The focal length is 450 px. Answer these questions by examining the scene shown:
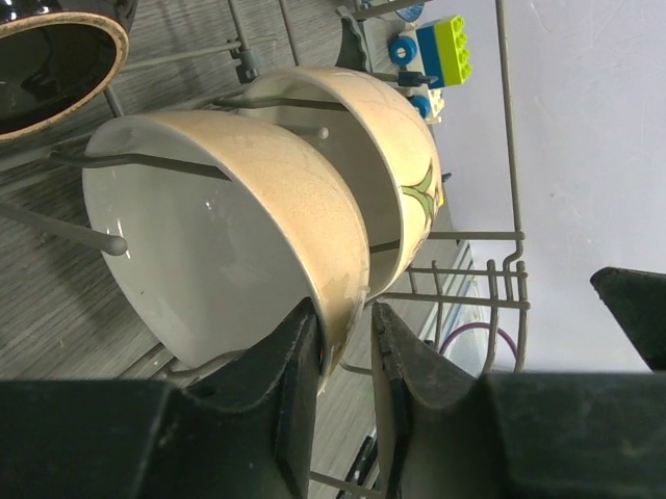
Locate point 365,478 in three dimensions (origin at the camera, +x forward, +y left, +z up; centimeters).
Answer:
(42.6, -3.2, -21.9)

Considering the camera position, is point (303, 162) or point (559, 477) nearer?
point (559, 477)

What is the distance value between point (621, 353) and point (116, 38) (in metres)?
0.789

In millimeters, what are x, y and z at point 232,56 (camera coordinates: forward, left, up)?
(286, 63, 122)

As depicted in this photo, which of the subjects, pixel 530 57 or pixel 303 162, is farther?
pixel 530 57

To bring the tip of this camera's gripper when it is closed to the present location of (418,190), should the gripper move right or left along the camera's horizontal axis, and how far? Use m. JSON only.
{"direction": "right", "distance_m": 0.032}

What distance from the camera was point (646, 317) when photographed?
0.248 meters

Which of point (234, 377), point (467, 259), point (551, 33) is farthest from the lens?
point (467, 259)

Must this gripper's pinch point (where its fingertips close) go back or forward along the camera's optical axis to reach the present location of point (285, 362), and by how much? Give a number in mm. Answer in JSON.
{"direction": "back", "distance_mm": 61}

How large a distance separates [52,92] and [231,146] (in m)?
0.047

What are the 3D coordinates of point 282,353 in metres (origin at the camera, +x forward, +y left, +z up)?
(0.093, 0.010, -0.022)

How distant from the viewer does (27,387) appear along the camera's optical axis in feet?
0.114

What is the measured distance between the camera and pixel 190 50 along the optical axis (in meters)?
0.258

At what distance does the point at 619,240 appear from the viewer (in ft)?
1.916

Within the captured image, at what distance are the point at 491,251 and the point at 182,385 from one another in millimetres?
558

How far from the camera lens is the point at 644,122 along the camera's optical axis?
0.495m

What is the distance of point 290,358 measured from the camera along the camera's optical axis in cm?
9.1

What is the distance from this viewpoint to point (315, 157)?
14.3cm

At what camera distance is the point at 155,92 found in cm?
24.2

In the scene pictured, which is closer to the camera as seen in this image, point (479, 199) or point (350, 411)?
point (350, 411)

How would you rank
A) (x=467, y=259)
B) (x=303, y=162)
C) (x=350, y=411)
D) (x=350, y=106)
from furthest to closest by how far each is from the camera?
1. (x=467, y=259)
2. (x=350, y=411)
3. (x=350, y=106)
4. (x=303, y=162)

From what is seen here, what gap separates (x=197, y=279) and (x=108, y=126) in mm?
79

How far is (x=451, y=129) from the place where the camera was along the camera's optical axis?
0.601 meters

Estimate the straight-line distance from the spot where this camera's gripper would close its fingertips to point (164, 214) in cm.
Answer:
9.0

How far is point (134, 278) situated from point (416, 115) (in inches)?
5.57

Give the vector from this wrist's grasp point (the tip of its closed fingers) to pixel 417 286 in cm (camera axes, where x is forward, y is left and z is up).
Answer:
(38.9, -9.9, -2.6)

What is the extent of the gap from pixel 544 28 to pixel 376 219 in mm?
441
